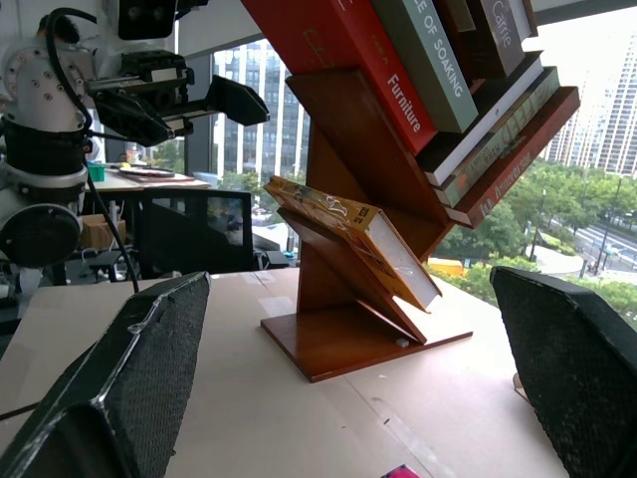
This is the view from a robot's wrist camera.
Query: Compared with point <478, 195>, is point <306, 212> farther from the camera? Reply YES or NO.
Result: YES
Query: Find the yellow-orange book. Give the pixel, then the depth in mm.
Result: <349, 234>, 427 mm
